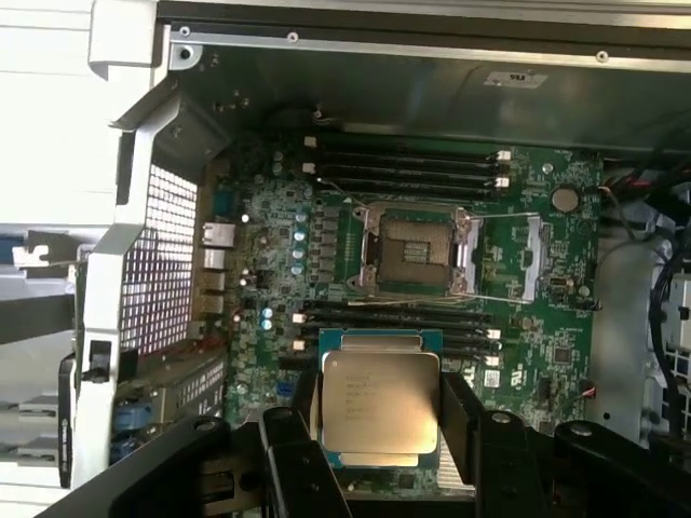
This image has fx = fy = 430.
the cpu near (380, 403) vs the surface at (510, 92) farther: The surface at (510, 92).
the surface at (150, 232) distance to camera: 237 millimetres.
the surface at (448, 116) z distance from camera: 297 millimetres.
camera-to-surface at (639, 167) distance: 340 millimetres.
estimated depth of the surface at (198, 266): 316 millimetres.
